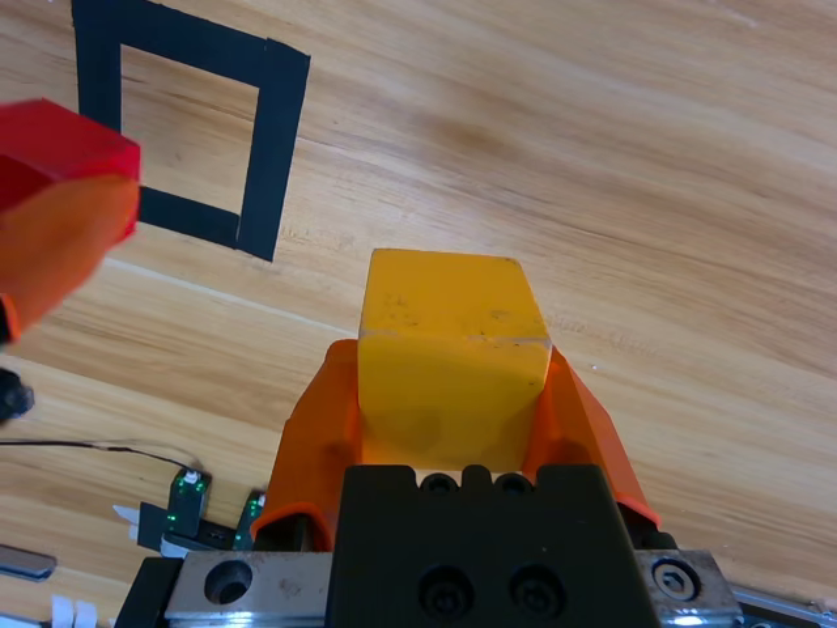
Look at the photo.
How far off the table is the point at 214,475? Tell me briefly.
Its height is 0 millimetres.

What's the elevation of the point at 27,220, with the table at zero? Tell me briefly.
Its height is 114 millimetres.

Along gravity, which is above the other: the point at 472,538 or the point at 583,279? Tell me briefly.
The point at 472,538 is higher.

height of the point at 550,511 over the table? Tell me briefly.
It's 190 millimetres up.

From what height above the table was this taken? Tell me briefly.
It's 242 millimetres up.

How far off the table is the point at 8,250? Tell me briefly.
It's 125 millimetres up.

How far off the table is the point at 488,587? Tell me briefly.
It's 203 millimetres up.

